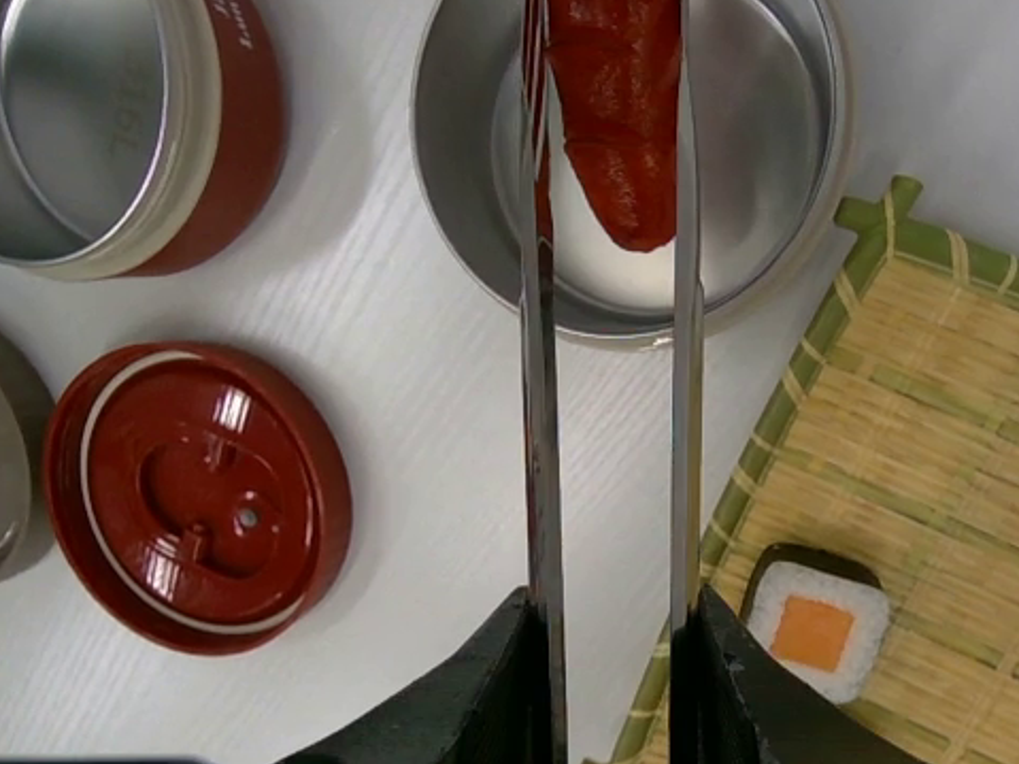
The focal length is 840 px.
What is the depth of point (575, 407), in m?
0.280
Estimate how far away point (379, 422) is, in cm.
29.6
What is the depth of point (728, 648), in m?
0.114
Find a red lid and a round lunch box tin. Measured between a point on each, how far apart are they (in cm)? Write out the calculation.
Red lid: pixel (198, 496), depth ≈ 31.2 cm
Round lunch box tin: pixel (5, 405), depth ≈ 31.2 cm
Gap in the image plane ≈ 8.1 cm
Depth gap = 31.2 − 31.2 = 0.0 cm
Straight-line distance = √(gap in the image plane² + depth gap²) = √(8.1² + 0.0²) = 8.1 cm
